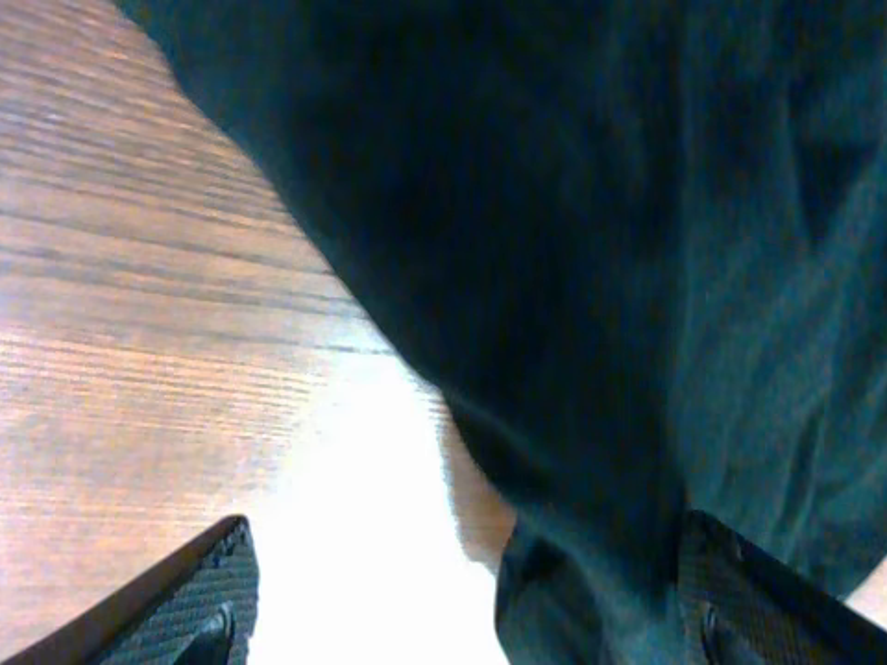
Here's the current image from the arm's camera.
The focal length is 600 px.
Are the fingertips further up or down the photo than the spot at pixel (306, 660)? up
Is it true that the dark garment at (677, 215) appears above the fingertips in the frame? yes
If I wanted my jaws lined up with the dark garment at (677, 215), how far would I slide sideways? right by 0.058 m
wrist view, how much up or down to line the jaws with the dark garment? up by 0.028 m
